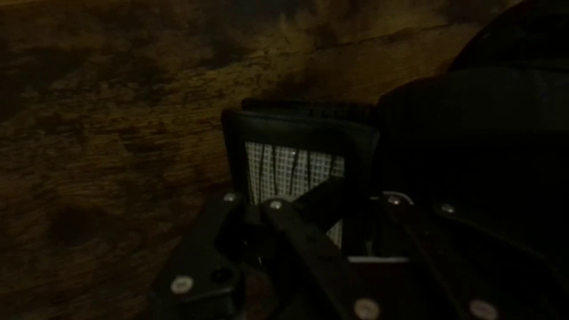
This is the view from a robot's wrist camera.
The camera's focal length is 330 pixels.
**Which one is deeper in the image, pixel <340, 155> or pixel <406, 33>?**
That would be pixel <406, 33>.

**Estimate the real-world distance between pixel <314, 85> and pixel <406, 33>.**
They're about 88 mm apart.

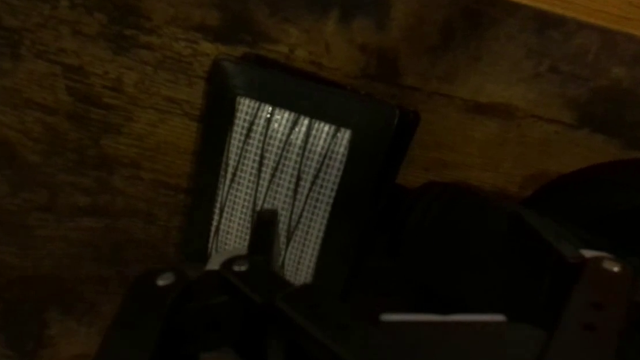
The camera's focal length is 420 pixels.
**Which one is deeper in the image, pixel <173, 219> or pixel <119, 67>?**
That would be pixel <173, 219>.

**Estimate the real-world distance between pixel <119, 67> and pixel <183, 178>.**
They're about 62 mm apart.

